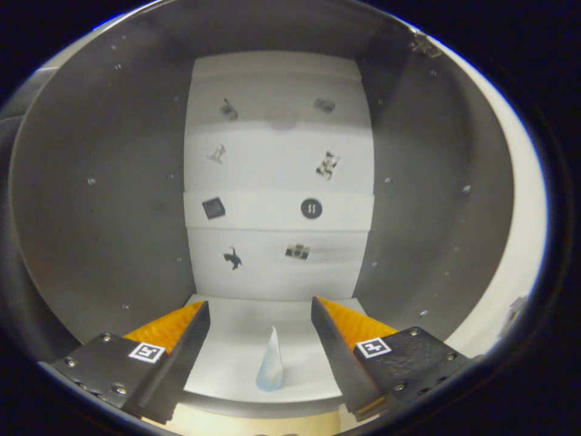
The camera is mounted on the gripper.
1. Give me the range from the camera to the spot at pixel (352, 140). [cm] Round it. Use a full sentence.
The camera is separated from the spot at pixel (352, 140) by 32 centimeters.
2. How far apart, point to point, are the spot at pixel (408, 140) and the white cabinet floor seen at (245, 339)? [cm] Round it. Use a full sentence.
From the spot at pixel (408, 140) to the white cabinet floor seen at (245, 339) it is 40 centimeters.
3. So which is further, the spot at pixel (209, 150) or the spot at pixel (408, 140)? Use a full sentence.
Depth comparison of the spot at pixel (209, 150) and the spot at pixel (408, 140): the farther is the spot at pixel (209, 150).
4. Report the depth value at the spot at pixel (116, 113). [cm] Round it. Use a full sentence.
The picture puts the spot at pixel (116, 113) at a depth of 12 centimeters.
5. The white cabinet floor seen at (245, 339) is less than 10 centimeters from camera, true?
No
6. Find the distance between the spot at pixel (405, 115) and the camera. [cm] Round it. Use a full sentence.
The spot at pixel (405, 115) sits 21 centimeters from the camera.
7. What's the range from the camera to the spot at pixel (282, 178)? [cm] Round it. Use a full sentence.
The depth of the spot at pixel (282, 178) is 33 centimeters.
